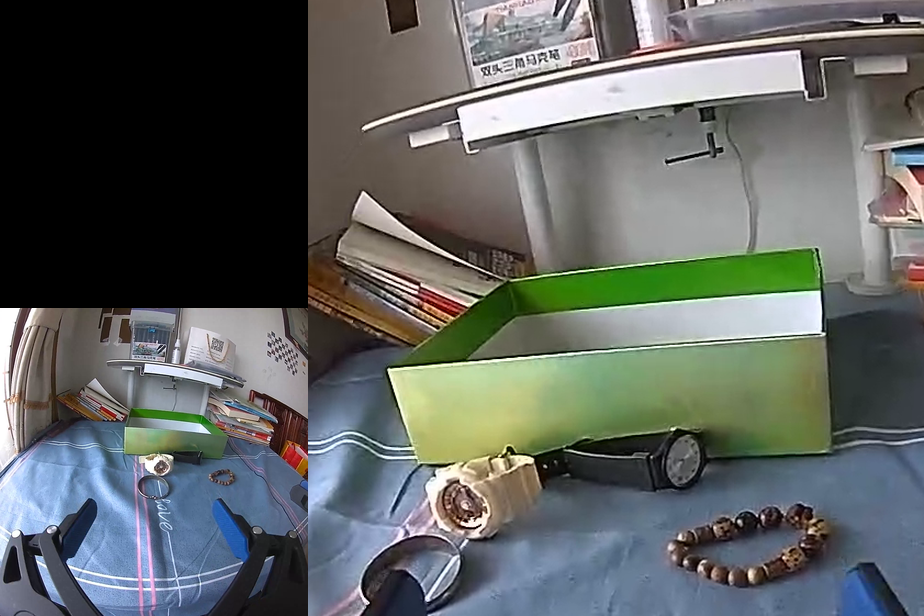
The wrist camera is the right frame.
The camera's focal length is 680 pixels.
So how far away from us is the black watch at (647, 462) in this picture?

Approx. 14 in

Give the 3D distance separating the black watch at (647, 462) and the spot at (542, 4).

Approx. 17 in

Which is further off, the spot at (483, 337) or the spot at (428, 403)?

The spot at (483, 337)

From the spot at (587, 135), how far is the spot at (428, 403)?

Approx. 17 in

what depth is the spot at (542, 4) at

Approx. 22 in

